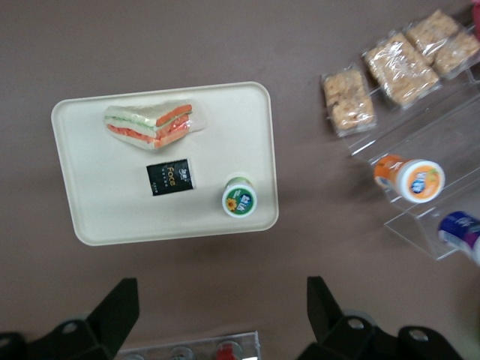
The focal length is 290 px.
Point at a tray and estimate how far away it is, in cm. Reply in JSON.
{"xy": [115, 209], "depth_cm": 53.4}
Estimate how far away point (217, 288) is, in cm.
56.6
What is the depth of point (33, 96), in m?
0.497
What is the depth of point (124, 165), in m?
0.519
